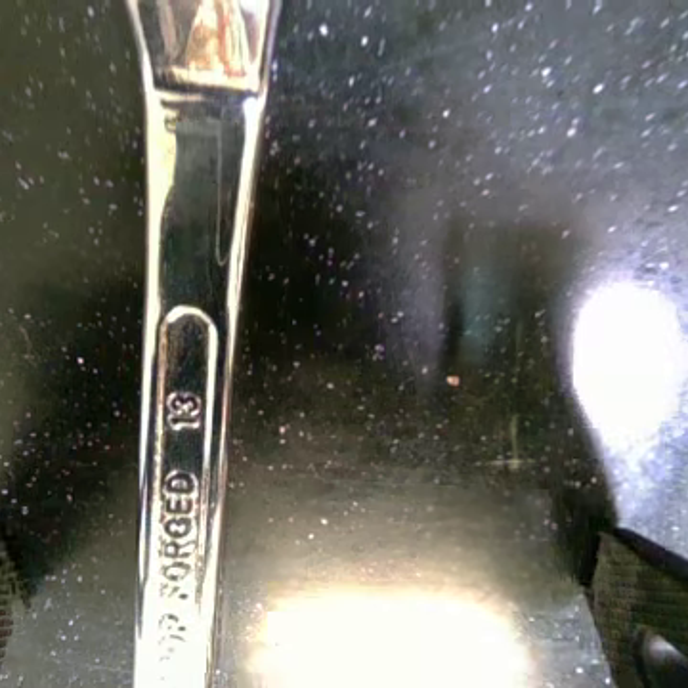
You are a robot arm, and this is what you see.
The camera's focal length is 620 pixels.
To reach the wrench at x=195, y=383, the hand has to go left.
